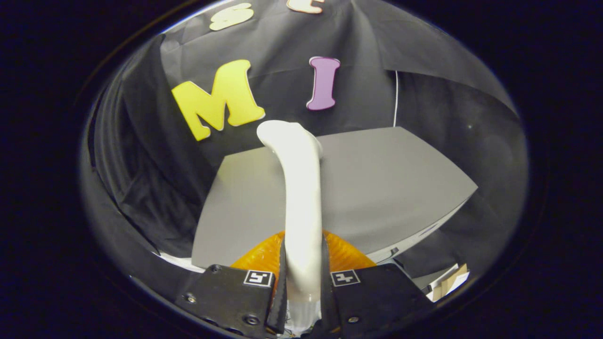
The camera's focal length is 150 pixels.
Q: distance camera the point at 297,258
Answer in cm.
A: That's 10.1 centimetres.
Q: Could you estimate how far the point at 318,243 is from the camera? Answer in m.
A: Maybe 0.113 metres.
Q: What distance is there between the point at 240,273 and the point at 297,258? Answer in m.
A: I'd say 0.049 metres.
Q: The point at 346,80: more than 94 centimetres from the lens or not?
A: no
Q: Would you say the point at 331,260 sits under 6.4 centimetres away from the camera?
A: no
